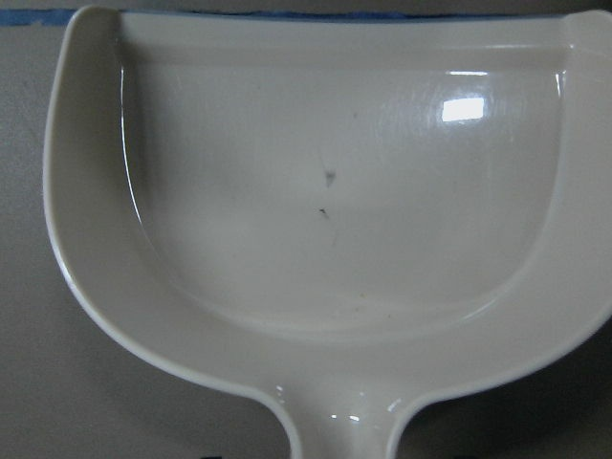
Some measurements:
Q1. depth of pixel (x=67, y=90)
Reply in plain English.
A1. 8.5 inches.

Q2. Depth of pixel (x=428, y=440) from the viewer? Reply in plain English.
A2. Roughly 7.9 inches from the viewpoint.

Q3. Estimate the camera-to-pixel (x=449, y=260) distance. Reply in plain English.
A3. Roughly 8.8 inches.

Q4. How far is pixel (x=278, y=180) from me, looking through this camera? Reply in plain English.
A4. Depth: 9.2 inches.

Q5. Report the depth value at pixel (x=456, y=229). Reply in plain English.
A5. 8.9 inches.

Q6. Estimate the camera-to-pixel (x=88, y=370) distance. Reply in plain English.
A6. It's 8.3 inches away.

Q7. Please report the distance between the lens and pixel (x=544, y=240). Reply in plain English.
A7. That's 8.6 inches.

